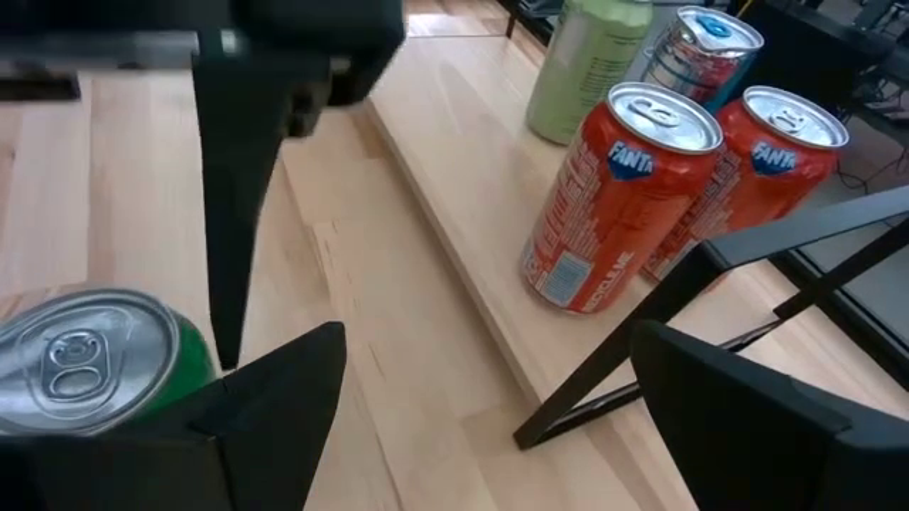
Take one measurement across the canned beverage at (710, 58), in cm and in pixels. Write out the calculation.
True size ~ 5.2 cm
Endpoints: (661, 36), (742, 73)
Apparent size = sqrt((742 - 661)**2 + (73 - 36)**2) = 89 px
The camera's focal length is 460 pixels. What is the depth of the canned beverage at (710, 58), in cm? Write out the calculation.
Distance from the camera = focal length * true size / apparent size = 460 * 5.2 / 89 = 26.9 cm
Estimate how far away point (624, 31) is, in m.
0.326
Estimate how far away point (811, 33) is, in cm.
192.0
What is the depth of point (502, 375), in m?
0.298
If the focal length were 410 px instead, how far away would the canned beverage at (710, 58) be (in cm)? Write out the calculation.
Distance from the camera = focal length * true size / apparent size = 410 * 5.2 / 89 = 24.0 cm
